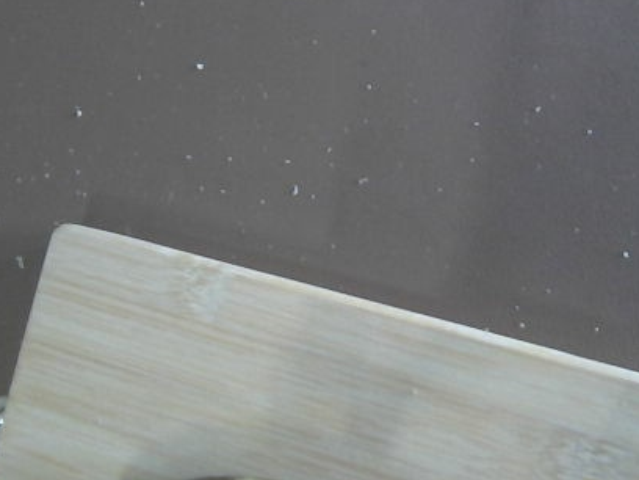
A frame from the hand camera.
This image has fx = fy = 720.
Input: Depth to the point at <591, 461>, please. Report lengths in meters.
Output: roughly 0.18 m
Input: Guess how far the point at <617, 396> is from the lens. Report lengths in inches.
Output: roughly 7 in
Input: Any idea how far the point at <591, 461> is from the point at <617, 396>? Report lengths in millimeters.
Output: roughly 18 mm
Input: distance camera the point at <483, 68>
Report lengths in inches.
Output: roughly 8 in
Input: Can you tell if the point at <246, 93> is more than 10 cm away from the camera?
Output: yes
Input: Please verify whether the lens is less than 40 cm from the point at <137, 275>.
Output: yes
